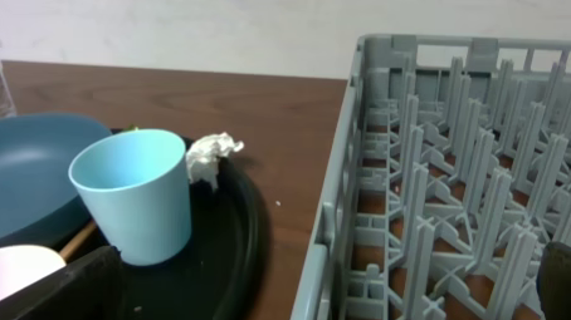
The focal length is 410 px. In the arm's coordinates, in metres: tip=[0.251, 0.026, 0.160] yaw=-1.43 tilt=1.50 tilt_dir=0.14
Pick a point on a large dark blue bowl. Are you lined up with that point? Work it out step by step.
Large dark blue bowl: at (5, 197)
Spot straight below the gripper: below the picture
Offset right in the picture: about -0.307 m
Offset up in the picture: about 0.232 m
Picture right, in the arm's axes = (cos(yaw), sin(yaw)) = (cos(-1.43), sin(-1.43)) = (0.140, -0.990)
Picture up, in the arm's axes = (-sin(yaw), cos(yaw)) = (0.990, 0.140)
Move = offset right * picture right + offset up * picture up = -0.307 * (0.140, -0.990) + 0.232 * (0.990, 0.140) = (0.187, 0.336) m
Goal = tip + move = (0.251, 0.026) + (0.187, 0.336) = (0.438, 0.362) m
Distance to move = sqrt(0.187^2 + 0.336^2) = 0.385 m
Lined up (within 0.02 m)? 0.385 >= 0.02, so no
